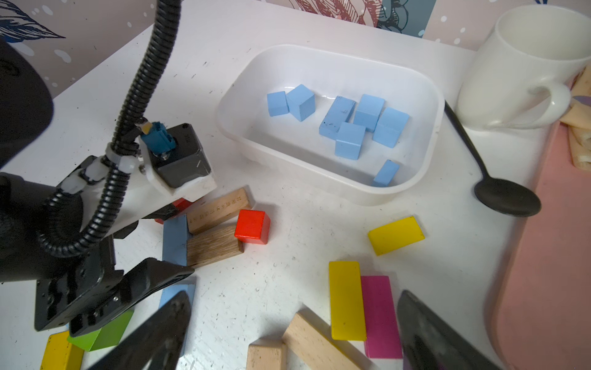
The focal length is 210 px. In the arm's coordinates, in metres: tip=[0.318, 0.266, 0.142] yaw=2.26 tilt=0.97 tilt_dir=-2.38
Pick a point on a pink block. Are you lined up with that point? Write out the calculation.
Pink block: pixel (380, 317)
Going straight down, the gripper lands at: (307, 304)
Error right in the picture ≈ 0.066 m
Error up in the picture ≈ -0.008 m
Picture right, in the arm's axes = (cos(yaw), sin(yaw)) = (cos(2.26), sin(2.26)) = (-0.636, 0.772)
Picture up, in the arm's axes = (-sin(yaw), cos(yaw)) = (-0.772, -0.636)
Move = error right × picture right + error up × picture up = 0.066 × (-0.636, 0.772) + (-0.008) × (-0.772, -0.636) = (-0.036, 0.056) m
New position = tip + move = (0.318, 0.266) + (-0.036, 0.056) = (0.282, 0.322) m
Distance to move = √((-0.036)² + 0.056²) = 0.067 m
Lined up (within 0.02 m)? 0.067 ≥ 0.02, so no
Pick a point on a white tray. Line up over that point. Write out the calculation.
White tray: pixel (281, 141)
Going straight down, the gripper lands at: (307, 304)
Error right in the picture ≈ -0.034 m
Error up in the picture ≈ 0.194 m
Picture right, in the arm's axes = (cos(yaw), sin(yaw)) = (cos(2.26), sin(2.26)) = (-0.636, 0.772)
Picture up, in the arm's axes = (-sin(yaw), cos(yaw)) = (-0.772, -0.636)
Move = error right × picture right + error up × picture up = -0.034 × (-0.636, 0.772) + 0.194 × (-0.772, -0.636) = (-0.128, -0.150) m
New position = tip + move = (0.318, 0.266) + (-0.128, -0.150) = (0.190, 0.116) m
Distance to move = √((-0.128)² + (-0.150)²) = 0.197 m
Lined up to begin with (within 0.02 m)? 0.197 ≥ 0.02, so no
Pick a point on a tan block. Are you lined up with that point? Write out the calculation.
Tan block: pixel (313, 342)
Going straight down, the gripper lands at: (307, 304)
Error right in the picture ≈ 0.006 m
Error up in the picture ≈ -0.028 m
Picture right, in the arm's axes = (cos(yaw), sin(yaw)) = (cos(2.26), sin(2.26)) = (-0.636, 0.772)
Picture up, in the arm's axes = (-sin(yaw), cos(yaw)) = (-0.772, -0.636)
Move = error right × picture right + error up × picture up = 0.006 × (-0.636, 0.772) + (-0.028) × (-0.772, -0.636) = (0.018, 0.022) m
New position = tip + move = (0.318, 0.266) + (0.018, 0.022) = (0.336, 0.288) m
Distance to move = √(0.018² + 0.022²) = 0.028 m
Lined up (within 0.02 m)? 0.028 ≥ 0.02, so no
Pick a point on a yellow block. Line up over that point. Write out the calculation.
Yellow block: pixel (347, 301)
Going straight down, the gripper lands at: (307, 304)
Error right in the picture ≈ 0.036 m
Error up in the picture ≈ 0.003 m
Picture right, in the arm's axes = (cos(yaw), sin(yaw)) = (cos(2.26), sin(2.26)) = (-0.636, 0.772)
Picture up, in the arm's axes = (-sin(yaw), cos(yaw)) = (-0.772, -0.636)
Move = error right × picture right + error up × picture up = 0.036 × (-0.636, 0.772) + 0.003 × (-0.772, -0.636) = (-0.025, 0.026) m
New position = tip + move = (0.318, 0.266) + (-0.025, 0.026) = (0.293, 0.292) m
Distance to move = √((-0.025)² + 0.026²) = 0.036 m
Lined up to begin with (within 0.02 m)? 0.036 ≥ 0.02, so no
